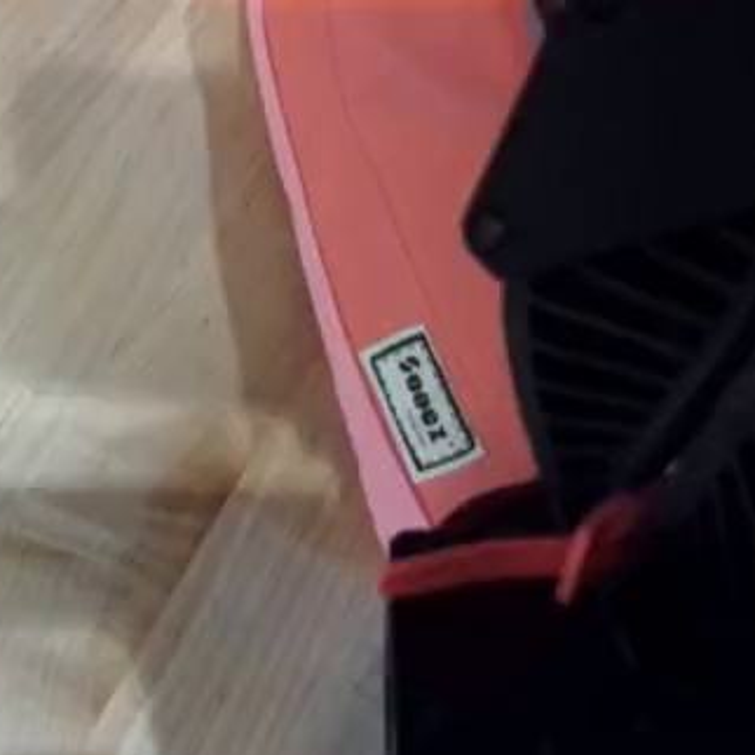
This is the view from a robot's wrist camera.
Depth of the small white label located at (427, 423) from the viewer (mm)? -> 178 mm
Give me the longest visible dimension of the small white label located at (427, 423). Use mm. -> 30 mm
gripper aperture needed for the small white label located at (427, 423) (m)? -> 0.015 m
